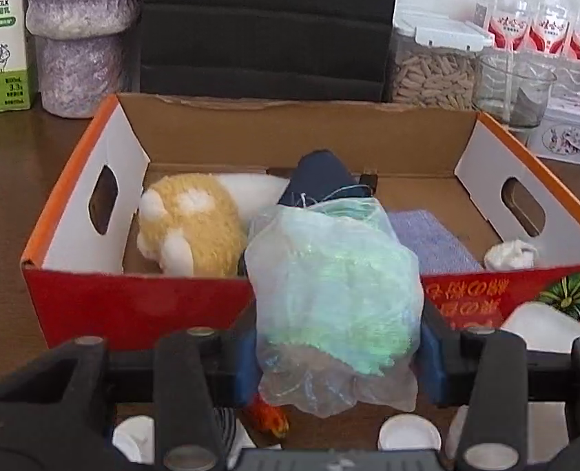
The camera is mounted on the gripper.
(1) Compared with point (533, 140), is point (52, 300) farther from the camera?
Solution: no
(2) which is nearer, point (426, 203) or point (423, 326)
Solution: point (423, 326)
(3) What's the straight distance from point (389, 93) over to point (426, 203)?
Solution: 16.3 cm
